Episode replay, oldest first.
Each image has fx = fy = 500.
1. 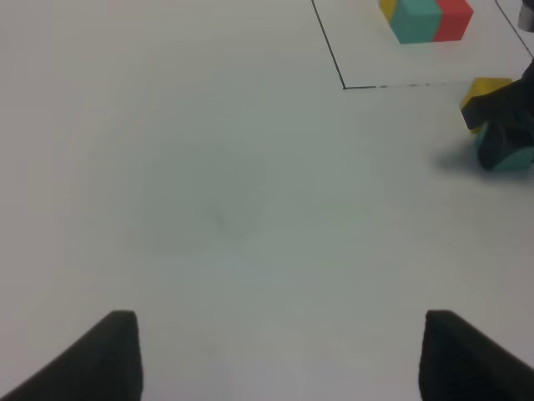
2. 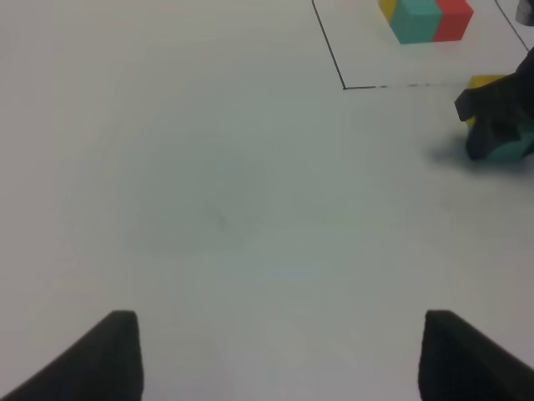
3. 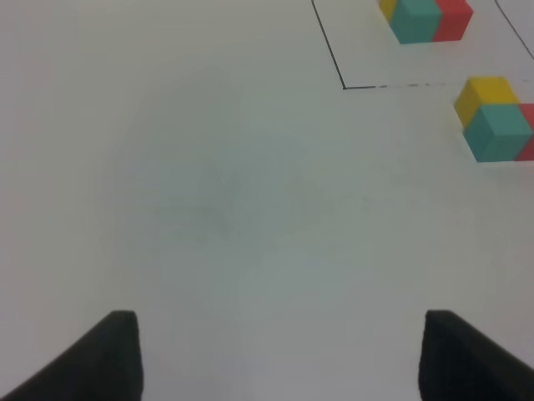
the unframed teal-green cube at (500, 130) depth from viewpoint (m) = 0.46
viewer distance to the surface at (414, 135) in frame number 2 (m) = 0.50
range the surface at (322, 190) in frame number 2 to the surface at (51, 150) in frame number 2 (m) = 0.24
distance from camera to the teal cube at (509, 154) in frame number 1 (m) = 0.44
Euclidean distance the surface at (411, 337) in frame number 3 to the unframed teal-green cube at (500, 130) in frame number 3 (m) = 0.21
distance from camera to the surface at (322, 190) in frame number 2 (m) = 0.44
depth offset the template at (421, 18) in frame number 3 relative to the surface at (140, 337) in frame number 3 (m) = 0.21
